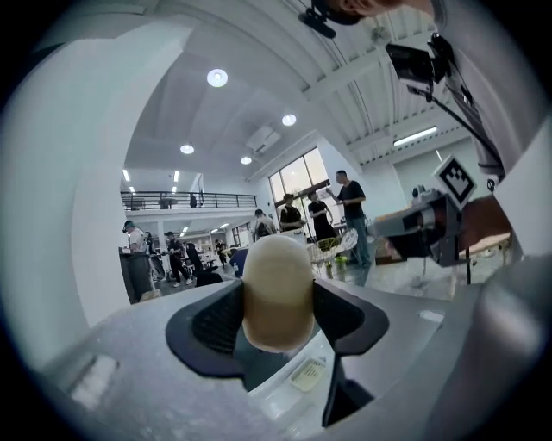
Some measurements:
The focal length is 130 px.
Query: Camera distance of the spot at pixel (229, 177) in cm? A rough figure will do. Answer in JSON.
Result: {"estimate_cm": 713}
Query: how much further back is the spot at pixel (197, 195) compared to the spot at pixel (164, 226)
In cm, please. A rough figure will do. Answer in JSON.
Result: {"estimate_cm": 118}
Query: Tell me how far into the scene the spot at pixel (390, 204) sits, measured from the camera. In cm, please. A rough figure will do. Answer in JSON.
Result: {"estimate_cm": 362}
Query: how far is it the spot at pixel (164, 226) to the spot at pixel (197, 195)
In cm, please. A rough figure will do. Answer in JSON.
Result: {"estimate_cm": 216}
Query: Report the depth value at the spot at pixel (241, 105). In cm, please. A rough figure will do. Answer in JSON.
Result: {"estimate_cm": 360}
